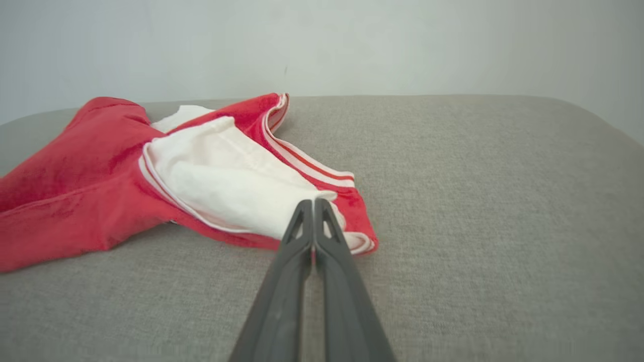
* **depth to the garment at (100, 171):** 19.7 centimetres.
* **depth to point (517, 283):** 13.7 centimetres.
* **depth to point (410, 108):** 31.1 centimetres.
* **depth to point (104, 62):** 53.6 centimetres.
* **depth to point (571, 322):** 12.1 centimetres.
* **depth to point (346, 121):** 28.4 centimetres.
